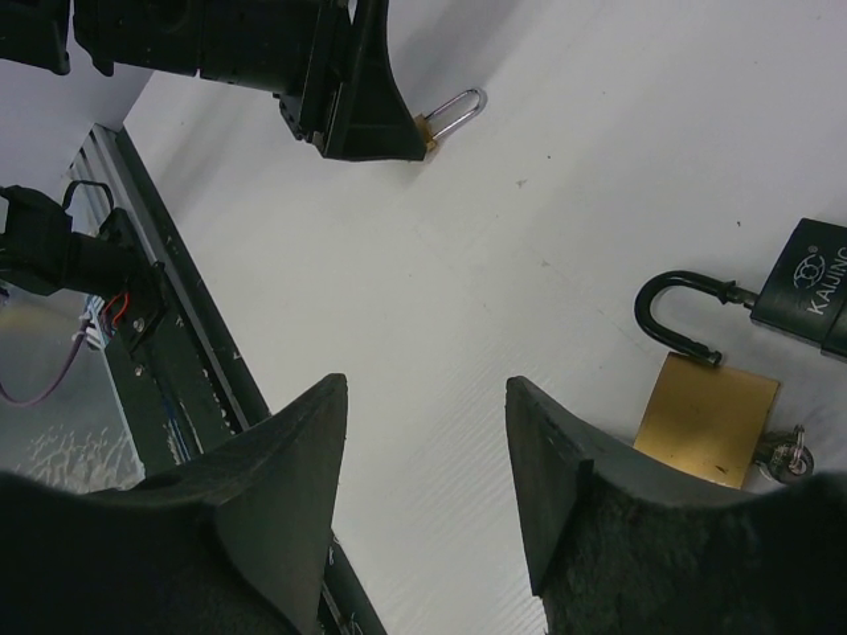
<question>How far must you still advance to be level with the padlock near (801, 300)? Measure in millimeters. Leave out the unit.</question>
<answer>73</answer>
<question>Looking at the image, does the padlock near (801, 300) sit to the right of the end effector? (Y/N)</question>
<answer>Y</answer>
